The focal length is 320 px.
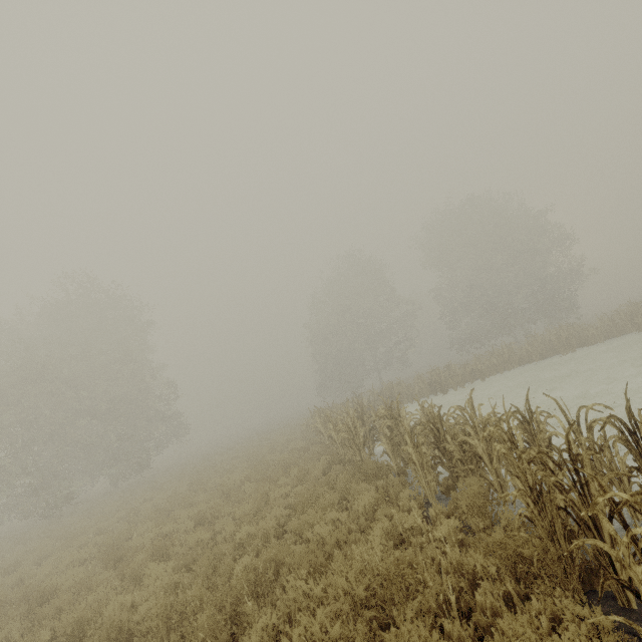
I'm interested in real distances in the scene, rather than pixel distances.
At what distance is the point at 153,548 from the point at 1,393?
66.0 ft

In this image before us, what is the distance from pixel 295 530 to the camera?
6.76 meters

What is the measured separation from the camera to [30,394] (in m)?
21.2

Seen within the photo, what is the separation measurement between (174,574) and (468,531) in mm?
5465

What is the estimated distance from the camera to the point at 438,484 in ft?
22.8

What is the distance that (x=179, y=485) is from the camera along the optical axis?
17438 millimetres

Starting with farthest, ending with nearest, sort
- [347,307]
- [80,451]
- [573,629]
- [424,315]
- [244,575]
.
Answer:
[424,315]
[347,307]
[80,451]
[244,575]
[573,629]

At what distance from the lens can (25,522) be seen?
24.2 m

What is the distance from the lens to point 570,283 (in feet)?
104

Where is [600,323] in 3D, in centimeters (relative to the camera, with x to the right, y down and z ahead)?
(1893, 17, 2175)

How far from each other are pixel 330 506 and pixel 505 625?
4.75m

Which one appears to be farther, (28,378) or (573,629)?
(28,378)

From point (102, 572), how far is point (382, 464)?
7574 mm

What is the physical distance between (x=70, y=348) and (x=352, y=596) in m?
28.1

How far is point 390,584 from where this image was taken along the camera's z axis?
3820 millimetres

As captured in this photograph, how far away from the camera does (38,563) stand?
1159 centimetres

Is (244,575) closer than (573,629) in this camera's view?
No

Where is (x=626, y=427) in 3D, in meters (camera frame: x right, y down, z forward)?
(3.79, 1.32, 3.98)

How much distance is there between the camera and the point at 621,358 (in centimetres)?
1645

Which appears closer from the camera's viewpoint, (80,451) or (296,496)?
(296,496)

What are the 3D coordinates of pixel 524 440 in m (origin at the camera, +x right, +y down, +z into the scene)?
(4.04, 2.38, 6.38)

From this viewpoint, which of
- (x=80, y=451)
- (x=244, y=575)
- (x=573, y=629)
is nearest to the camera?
(x=573, y=629)
